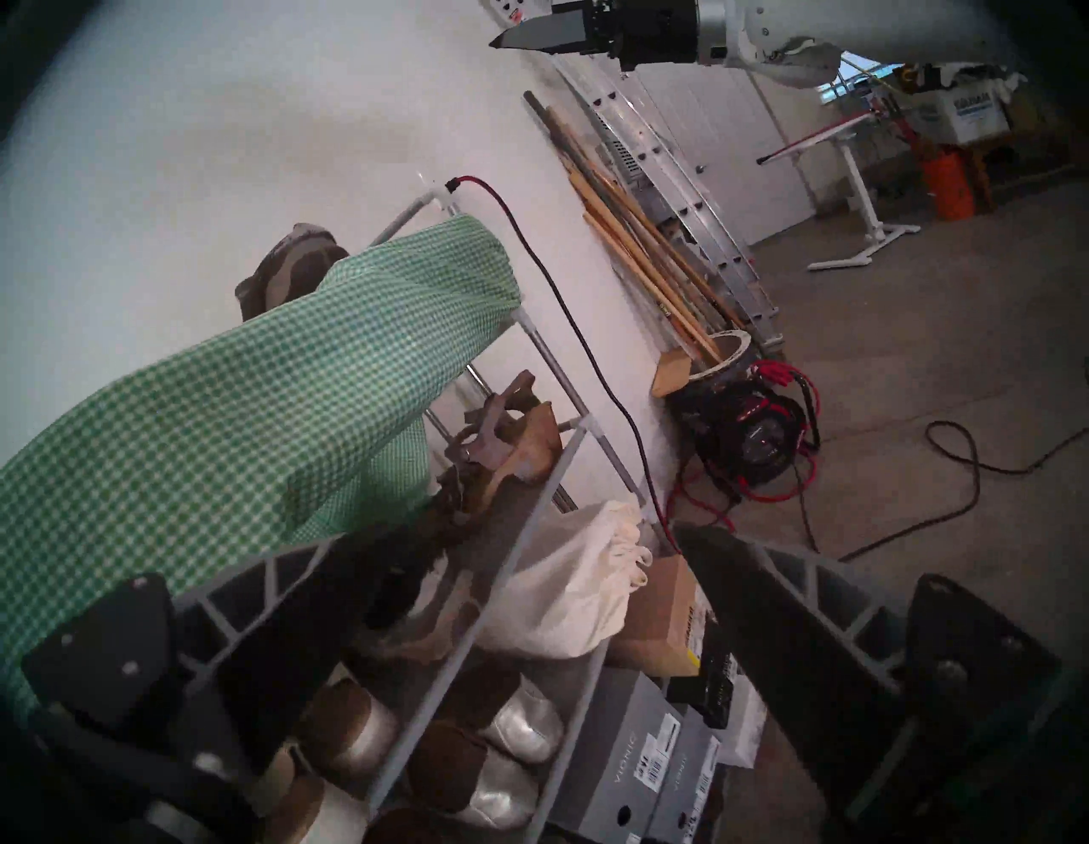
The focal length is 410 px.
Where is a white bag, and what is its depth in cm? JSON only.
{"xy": [584, 561], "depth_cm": 47.6}
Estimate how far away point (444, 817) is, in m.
0.313
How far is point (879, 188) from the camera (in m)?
2.573
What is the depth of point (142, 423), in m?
0.166
